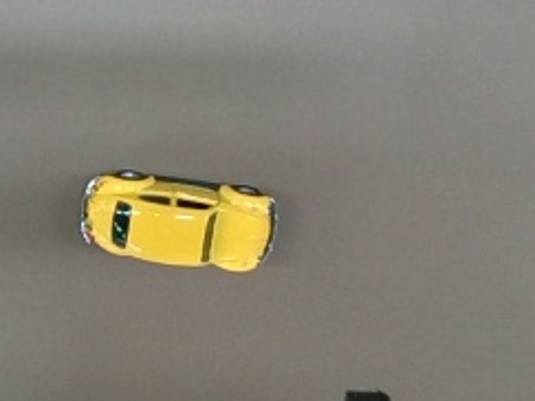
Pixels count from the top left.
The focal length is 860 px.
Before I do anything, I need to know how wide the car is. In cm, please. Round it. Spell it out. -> five centimetres
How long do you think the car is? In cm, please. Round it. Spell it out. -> eleven centimetres
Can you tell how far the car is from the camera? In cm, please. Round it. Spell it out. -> forty-seven centimetres
